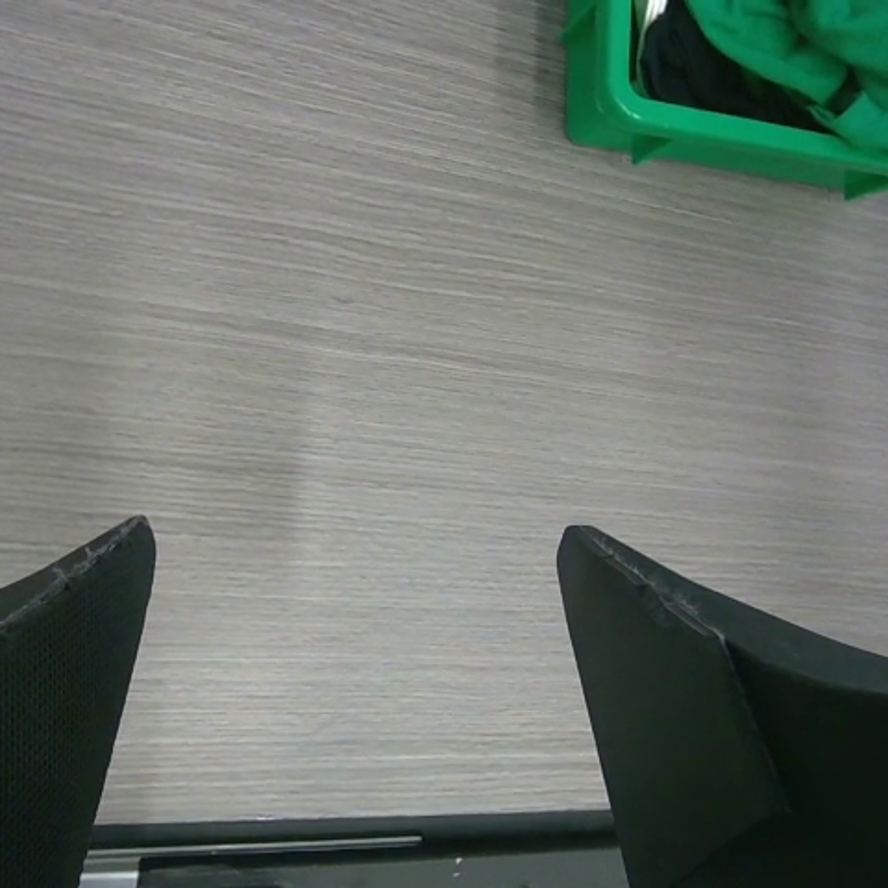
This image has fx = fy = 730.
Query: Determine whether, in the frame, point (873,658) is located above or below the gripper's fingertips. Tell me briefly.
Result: Point (873,658) appears below the gripper's fingertips in the frame.
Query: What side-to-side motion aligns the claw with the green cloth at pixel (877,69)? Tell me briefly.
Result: 24.2cm right, more or less.
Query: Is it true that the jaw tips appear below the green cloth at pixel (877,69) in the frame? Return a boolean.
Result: True.
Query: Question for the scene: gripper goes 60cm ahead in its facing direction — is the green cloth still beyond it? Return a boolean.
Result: false
